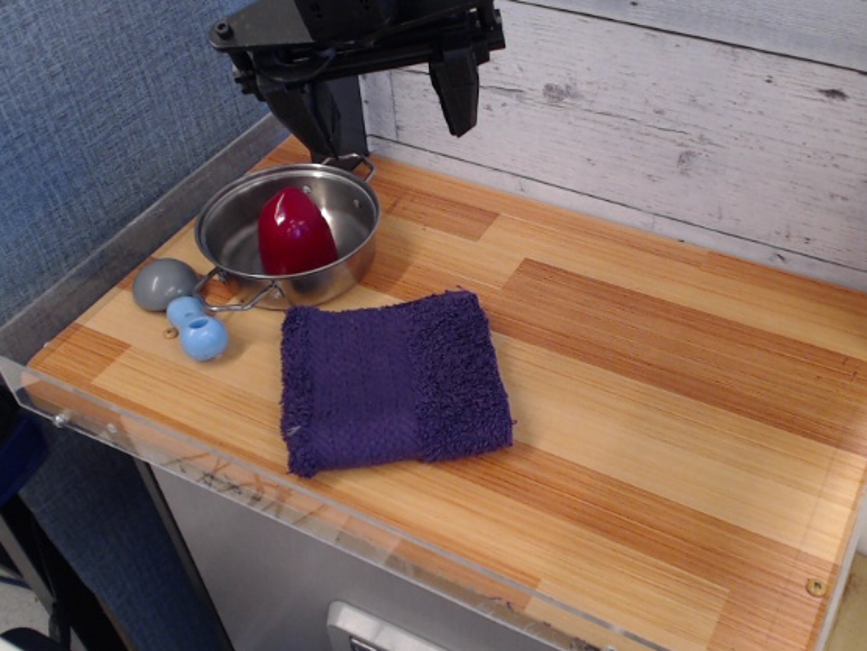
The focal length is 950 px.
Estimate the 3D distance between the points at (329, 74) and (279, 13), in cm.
2.8
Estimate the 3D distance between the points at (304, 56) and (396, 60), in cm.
3.4
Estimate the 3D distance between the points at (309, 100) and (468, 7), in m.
0.076
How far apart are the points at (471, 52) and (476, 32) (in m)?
0.008
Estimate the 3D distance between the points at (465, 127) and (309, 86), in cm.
6.3
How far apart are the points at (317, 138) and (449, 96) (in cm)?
5.9
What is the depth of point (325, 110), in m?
0.387
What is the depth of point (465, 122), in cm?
37.8
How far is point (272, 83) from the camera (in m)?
0.348
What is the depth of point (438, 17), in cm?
33.0
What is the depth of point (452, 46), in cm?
34.1
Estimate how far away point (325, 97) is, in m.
0.390
